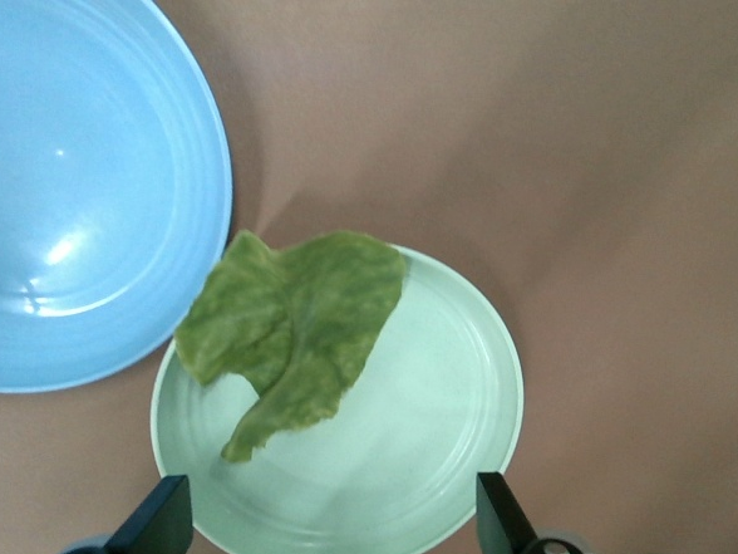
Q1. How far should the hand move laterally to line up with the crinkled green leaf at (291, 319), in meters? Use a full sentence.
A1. For the fingers to line up with the crinkled green leaf at (291, 319), the hand should shift 0.027 m to the left.

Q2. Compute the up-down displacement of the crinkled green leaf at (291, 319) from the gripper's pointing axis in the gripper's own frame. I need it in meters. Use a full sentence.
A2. In the wrist camera image, the vertical offset of the crinkled green leaf at (291, 319) from the gripper's pointing line is 0.042 m up.

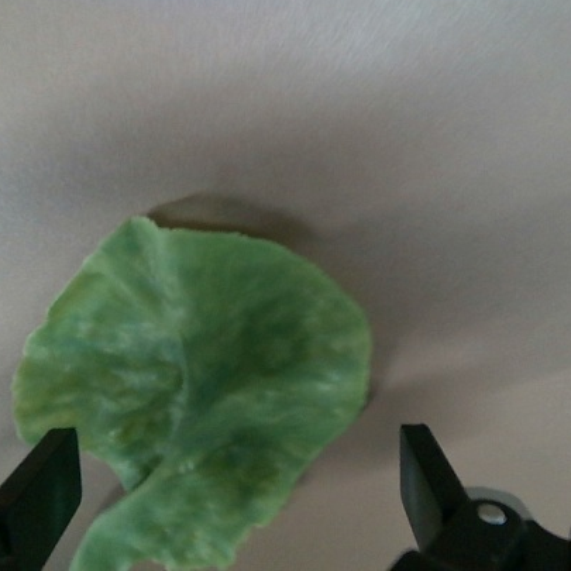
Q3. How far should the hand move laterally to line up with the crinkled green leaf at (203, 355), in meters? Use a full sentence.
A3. For the fingers to line up with the crinkled green leaf at (203, 355), the hand should shift 0.013 m to the left.

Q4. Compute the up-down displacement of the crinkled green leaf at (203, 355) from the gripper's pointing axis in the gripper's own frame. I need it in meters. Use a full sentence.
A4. In the wrist camera image, the vertical offset of the crinkled green leaf at (203, 355) from the gripper's pointing line is 0.019 m up.

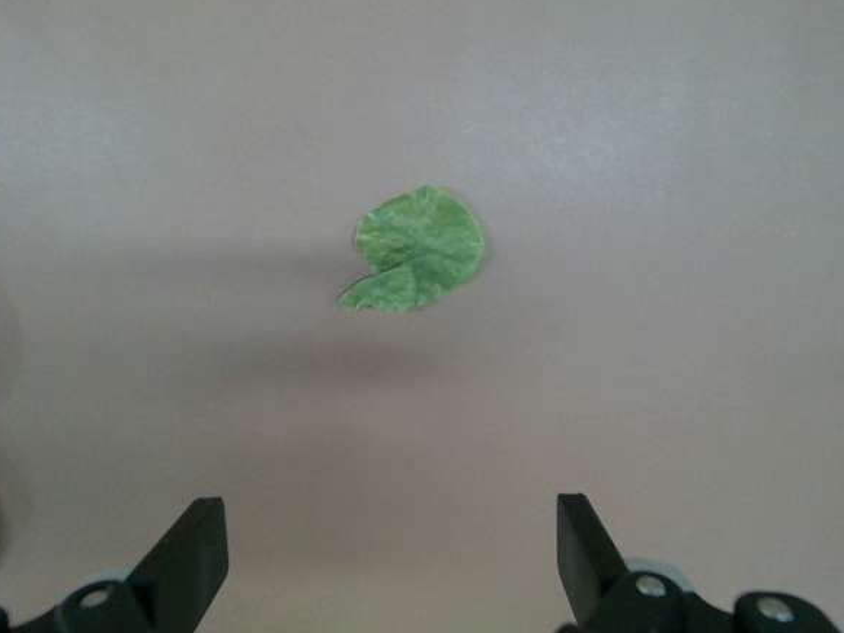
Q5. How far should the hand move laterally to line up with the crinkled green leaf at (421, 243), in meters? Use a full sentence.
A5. For the fingers to line up with the crinkled green leaf at (421, 243), the hand should shift 0.006 m to the right.

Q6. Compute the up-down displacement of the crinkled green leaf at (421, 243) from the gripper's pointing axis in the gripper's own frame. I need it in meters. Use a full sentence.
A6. In the wrist camera image, the vertical offset of the crinkled green leaf at (421, 243) from the gripper's pointing line is 0.067 m up.

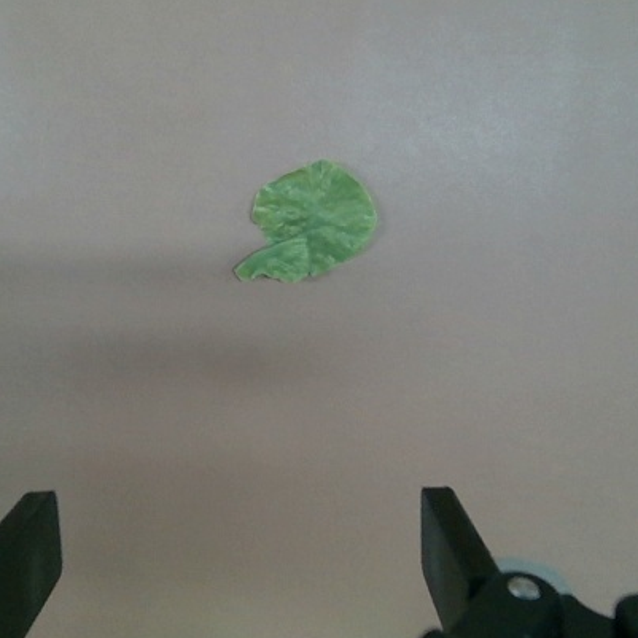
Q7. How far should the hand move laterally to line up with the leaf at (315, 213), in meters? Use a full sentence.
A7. For the fingers to line up with the leaf at (315, 213), the hand should shift 0.047 m to the right.

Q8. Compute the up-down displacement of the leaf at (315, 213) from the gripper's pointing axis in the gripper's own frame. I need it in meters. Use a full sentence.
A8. In the wrist camera image, the vertical offset of the leaf at (315, 213) from the gripper's pointing line is 0.066 m up.

